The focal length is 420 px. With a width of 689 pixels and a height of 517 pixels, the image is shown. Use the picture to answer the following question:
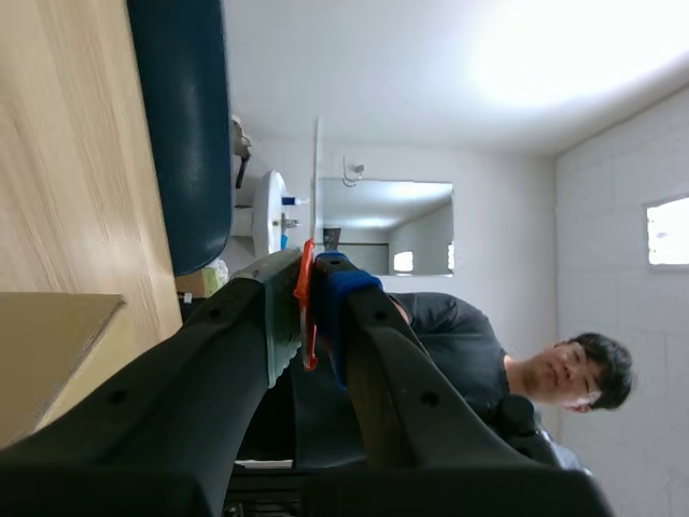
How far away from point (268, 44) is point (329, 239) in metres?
1.554

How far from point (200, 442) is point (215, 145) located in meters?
0.540

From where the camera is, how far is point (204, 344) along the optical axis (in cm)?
7.7

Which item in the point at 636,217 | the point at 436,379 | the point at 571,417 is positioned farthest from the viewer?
the point at 571,417

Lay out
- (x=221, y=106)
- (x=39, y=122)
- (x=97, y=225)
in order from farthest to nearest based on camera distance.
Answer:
(x=221, y=106) > (x=97, y=225) > (x=39, y=122)

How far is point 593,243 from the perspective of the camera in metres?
2.434

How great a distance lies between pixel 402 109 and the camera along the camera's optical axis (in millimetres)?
2222

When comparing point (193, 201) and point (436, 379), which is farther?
point (193, 201)

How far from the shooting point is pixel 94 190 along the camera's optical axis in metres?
0.358

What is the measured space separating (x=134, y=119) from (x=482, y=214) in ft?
8.519

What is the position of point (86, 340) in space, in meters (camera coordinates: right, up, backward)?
(-0.106, -0.034, -0.167)

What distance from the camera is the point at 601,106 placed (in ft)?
6.856

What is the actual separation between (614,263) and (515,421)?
67.64 inches

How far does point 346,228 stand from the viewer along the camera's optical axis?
3.153 metres

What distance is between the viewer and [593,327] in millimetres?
2415

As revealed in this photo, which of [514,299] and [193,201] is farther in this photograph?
[514,299]

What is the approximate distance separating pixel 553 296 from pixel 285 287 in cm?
300.0

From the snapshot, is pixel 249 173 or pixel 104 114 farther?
pixel 249 173

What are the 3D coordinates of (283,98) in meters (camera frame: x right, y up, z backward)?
(-0.341, 0.799, -2.133)

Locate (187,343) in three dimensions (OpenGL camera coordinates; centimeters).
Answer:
(-3.0, -1.6, -7.7)

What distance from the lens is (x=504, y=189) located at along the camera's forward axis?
109.97 inches

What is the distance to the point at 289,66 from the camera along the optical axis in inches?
72.05

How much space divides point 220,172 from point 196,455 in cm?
55.0
